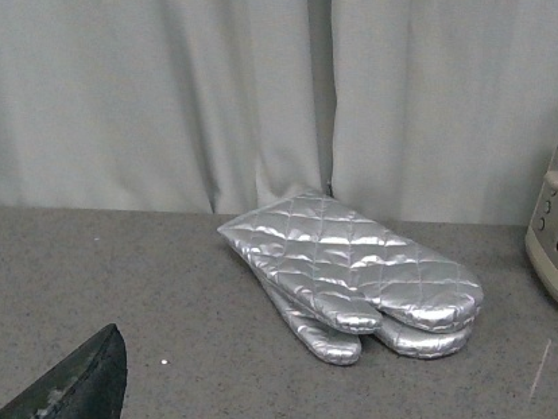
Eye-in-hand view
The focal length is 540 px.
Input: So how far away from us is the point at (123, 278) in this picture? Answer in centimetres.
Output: 58.0 cm
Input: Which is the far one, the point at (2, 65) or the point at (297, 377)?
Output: the point at (2, 65)
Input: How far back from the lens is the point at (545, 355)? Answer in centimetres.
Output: 48.5 cm
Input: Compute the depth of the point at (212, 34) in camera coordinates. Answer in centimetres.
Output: 59.9 cm
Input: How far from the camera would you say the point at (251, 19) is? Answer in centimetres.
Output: 56.0 cm
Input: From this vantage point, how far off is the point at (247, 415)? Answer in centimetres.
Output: 42.2 cm
